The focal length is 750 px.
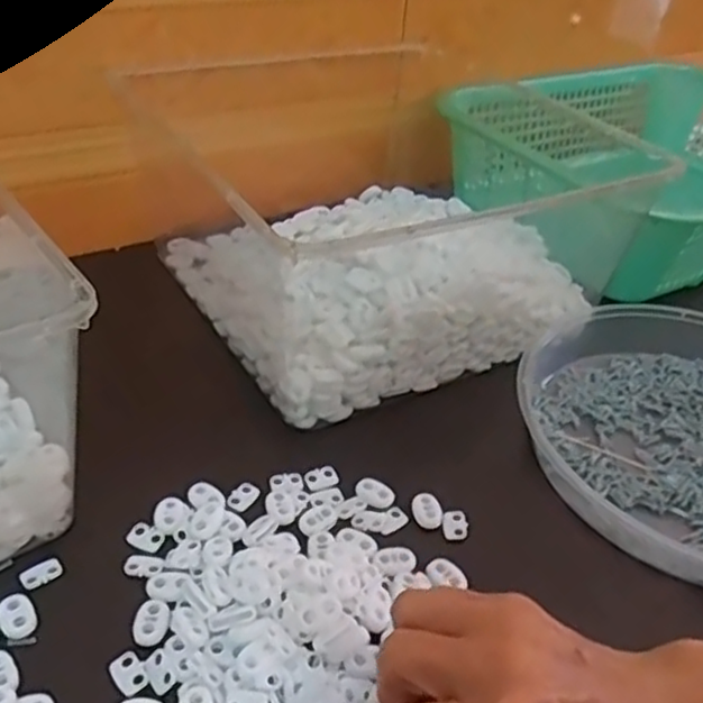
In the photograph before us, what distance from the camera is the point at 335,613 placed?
1.117 ft

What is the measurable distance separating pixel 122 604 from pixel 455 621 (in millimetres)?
167

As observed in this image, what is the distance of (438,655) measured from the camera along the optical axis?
27.3 centimetres

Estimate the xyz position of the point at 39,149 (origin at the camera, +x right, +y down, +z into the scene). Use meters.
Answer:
(-0.228, -0.147, 0.546)

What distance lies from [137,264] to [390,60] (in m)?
0.30

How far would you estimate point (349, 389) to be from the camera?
1.511 feet

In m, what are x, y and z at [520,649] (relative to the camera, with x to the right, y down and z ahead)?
(0.060, 0.106, 0.265)

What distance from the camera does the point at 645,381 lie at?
53.1cm

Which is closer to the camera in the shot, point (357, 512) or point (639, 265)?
point (357, 512)

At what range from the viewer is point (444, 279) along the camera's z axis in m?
0.48

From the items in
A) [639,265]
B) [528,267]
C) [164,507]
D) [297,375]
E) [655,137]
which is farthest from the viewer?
[655,137]

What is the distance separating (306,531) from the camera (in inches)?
15.72

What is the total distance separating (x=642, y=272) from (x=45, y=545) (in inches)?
18.59

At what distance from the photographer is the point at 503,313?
19.40 inches

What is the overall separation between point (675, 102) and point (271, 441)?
2.220ft

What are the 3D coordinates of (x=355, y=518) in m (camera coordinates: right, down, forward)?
(0.002, 0.092, 0.411)

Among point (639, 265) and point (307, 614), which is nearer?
point (307, 614)

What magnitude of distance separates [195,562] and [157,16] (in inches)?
16.13

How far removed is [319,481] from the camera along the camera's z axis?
431mm

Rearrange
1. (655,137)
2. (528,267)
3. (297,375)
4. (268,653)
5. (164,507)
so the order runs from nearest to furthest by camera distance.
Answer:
(268,653), (164,507), (297,375), (528,267), (655,137)

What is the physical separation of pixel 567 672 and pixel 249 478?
217 millimetres

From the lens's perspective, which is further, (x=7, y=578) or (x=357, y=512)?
(x=357, y=512)

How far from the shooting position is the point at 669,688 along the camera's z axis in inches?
10.66
